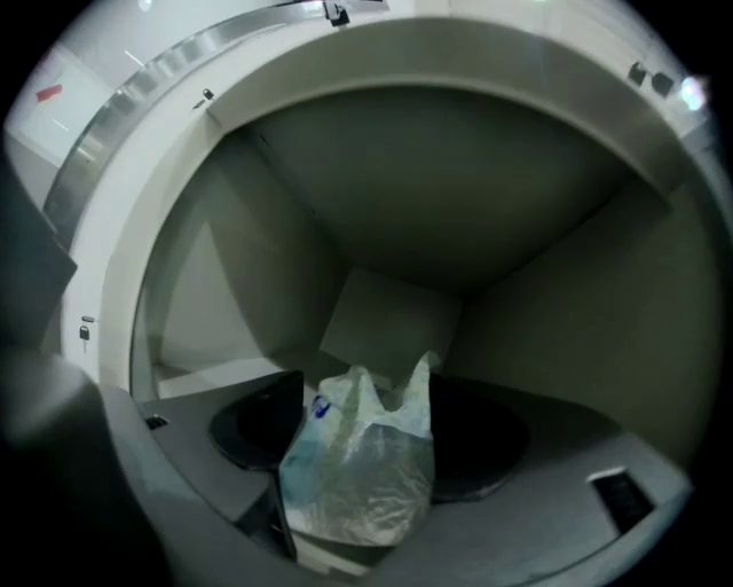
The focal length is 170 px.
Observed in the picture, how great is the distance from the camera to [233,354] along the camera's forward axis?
0.189 m

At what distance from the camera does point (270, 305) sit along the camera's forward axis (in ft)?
0.758

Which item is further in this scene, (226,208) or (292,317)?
(292,317)

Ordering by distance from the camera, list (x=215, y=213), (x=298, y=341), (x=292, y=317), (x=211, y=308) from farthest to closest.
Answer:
1. (x=298, y=341)
2. (x=292, y=317)
3. (x=211, y=308)
4. (x=215, y=213)

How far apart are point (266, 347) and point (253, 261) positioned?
148mm

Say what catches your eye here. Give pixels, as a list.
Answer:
- crumpled clear plastic bag (359, 469)

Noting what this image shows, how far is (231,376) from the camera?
175 mm

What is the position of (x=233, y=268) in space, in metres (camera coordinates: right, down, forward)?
(-0.139, -0.023, 0.156)

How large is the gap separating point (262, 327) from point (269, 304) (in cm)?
3.6

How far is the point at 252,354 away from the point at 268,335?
0.039 metres

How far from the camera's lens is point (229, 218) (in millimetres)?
128

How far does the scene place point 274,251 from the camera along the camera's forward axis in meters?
0.203

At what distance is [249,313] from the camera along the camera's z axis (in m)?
0.198

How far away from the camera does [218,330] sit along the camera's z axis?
15.7 centimetres

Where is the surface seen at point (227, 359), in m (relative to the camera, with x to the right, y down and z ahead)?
(-0.179, 0.090, 0.181)

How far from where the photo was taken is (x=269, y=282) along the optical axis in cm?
21.6
